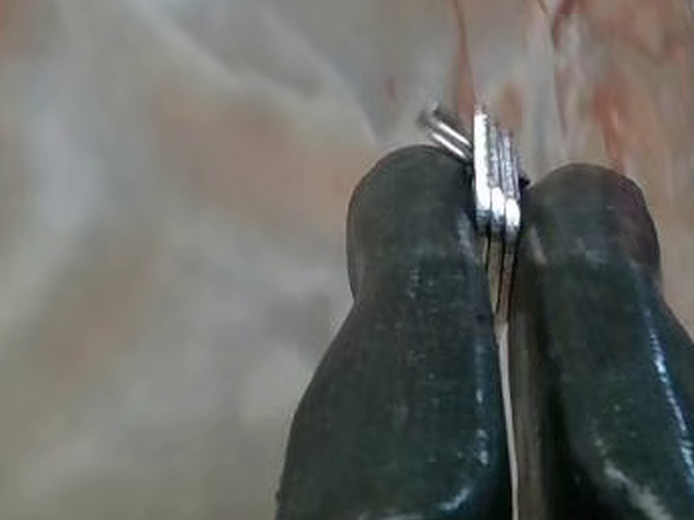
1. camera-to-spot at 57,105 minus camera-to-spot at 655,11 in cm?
-24.0 cm.
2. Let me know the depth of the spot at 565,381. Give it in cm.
6.1 cm.
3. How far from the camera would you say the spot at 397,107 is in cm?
25.2 cm.
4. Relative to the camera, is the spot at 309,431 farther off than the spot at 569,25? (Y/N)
N.
